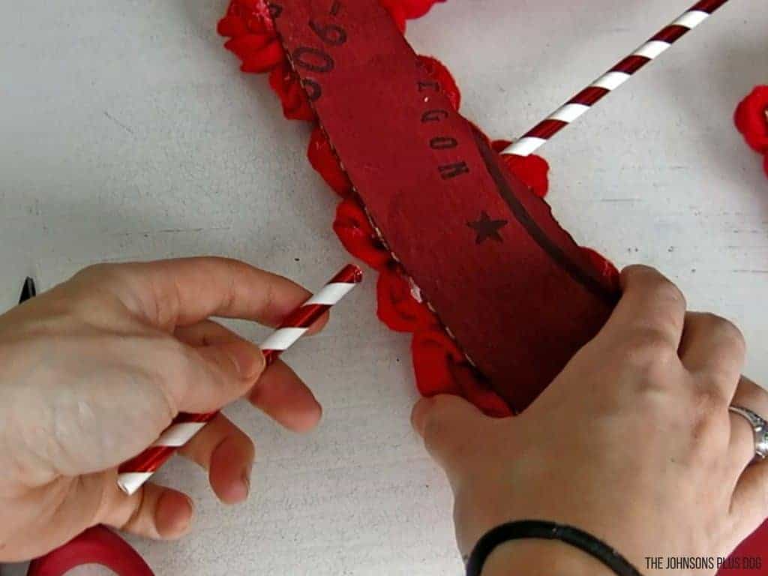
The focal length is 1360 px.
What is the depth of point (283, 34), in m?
0.44
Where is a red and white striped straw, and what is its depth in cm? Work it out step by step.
Position in the image: (269, 349)
Edges: (120, 485), (359, 268)
Span in pixels = sqrt((359 - 120)^2 + (485 - 268)^2) = 323 px
True span ≈ 9.7 cm
Distance = focal length * true span / span in pixels = 1360 * 9.7 / 323 = 40.8 cm
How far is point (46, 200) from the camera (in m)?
0.45
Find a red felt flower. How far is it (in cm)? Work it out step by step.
Position in the image: (451, 373)
Edges: (412, 340), (505, 416)
Span in pixels = sqrt((505 - 412)^2 + (416 - 340)^2) = 120 px
True span ≈ 3.6 cm
Distance = focal length * true span / span in pixels = 1360 * 3.6 / 120 = 40.8 cm
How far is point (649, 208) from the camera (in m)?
0.45
